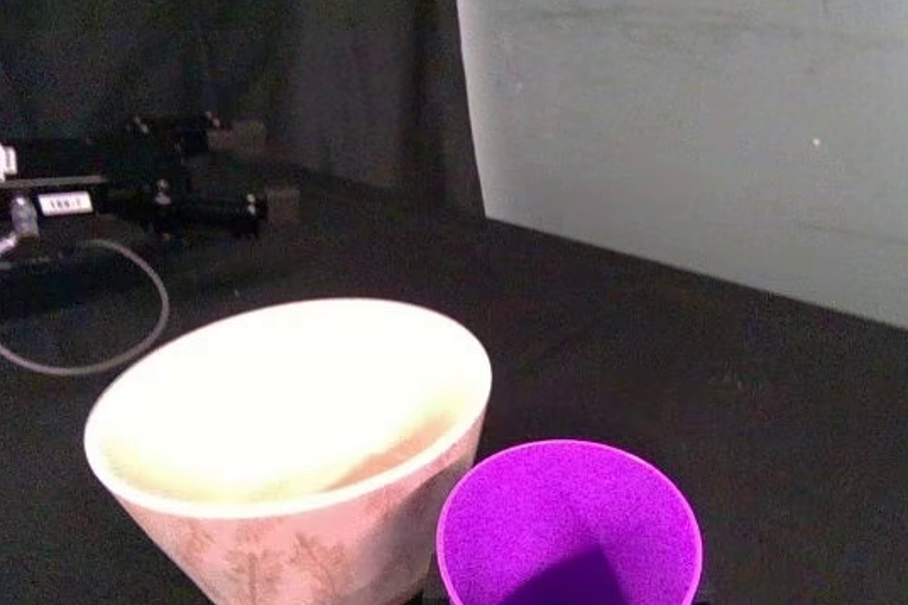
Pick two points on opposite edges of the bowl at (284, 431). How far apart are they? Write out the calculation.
True size ~ 12.9 cm
Opposite edges: (178, 566), (448, 319)
Size in the image = sqrt((448 - 178)**2 + (566 - 319)**2) = 366 px
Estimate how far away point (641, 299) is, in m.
0.457
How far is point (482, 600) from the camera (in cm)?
16.2
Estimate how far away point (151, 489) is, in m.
0.220
